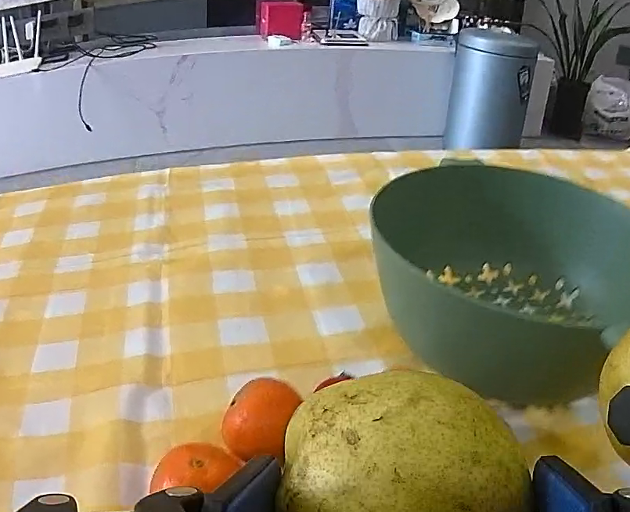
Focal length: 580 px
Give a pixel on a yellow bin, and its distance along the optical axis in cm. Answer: I can't answer that: there isn't a yellow bin in the photo.
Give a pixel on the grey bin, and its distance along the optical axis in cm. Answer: (487, 89), 164.7 centimeters
